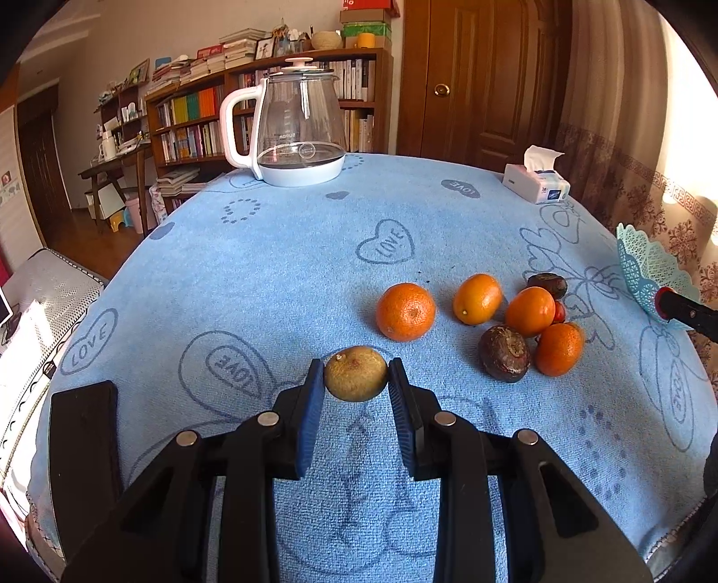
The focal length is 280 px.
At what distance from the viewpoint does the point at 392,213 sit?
0.323 m

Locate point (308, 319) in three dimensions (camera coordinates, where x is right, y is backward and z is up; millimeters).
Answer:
(-35, -200, -18)

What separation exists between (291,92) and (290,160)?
109 millimetres

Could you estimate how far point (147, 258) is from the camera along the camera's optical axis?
0.238m

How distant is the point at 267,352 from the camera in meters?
0.176

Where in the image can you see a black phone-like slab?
[83, 445]

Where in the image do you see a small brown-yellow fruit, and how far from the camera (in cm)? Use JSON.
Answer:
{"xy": [355, 373], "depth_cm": 11.0}

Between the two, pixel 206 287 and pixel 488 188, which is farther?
pixel 488 188

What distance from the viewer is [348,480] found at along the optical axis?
0.117 metres

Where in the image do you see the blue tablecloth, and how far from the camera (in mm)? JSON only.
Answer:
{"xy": [278, 268], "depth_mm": 239}

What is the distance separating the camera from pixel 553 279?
0.204 meters

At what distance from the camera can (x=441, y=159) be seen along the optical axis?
125.6cm

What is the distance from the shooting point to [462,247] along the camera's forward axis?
0.918 ft

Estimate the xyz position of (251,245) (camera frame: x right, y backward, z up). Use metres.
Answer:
(-0.106, -0.262, 0.051)

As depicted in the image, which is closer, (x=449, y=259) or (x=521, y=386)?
(x=521, y=386)

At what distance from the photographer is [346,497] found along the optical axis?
0.361 feet

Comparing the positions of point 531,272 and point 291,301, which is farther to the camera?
point 531,272

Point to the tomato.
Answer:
[658, 302]

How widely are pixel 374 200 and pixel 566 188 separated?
41.7 cm

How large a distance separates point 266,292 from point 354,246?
100 mm

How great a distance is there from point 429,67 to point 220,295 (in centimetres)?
140.4
